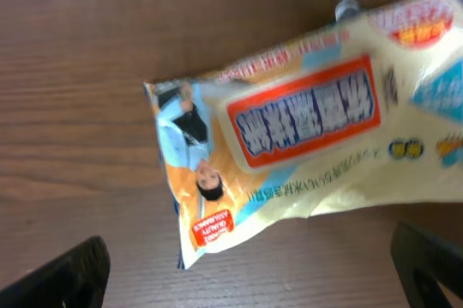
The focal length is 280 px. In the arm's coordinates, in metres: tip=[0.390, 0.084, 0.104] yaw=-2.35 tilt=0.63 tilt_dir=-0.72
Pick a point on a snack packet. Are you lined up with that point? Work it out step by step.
Snack packet: pixel (359, 119)
Going straight down, the gripper lands at: (247, 233)
Error right in the picture: about 0.065 m
Error up in the picture: about 0.067 m
Picture right, in the arm's axes = (cos(yaw), sin(yaw)) = (cos(-2.35), sin(-2.35)) = (-0.703, -0.711)
Picture up, in the arm's axes = (-sin(yaw), cos(yaw)) = (0.711, -0.703)
Move = error right * picture right + error up * picture up = 0.065 * (-0.703, -0.711) + 0.067 * (0.711, -0.703) = (0.002, -0.093) m
Target = tip + move = (0.390, 0.084) + (0.002, -0.093) = (0.392, -0.009) m
Length of the move = sqrt(0.002^2 + (-0.093)^2) = 0.093 m
Lined up (within 0.02 m)? 0.093 >= 0.02, so no
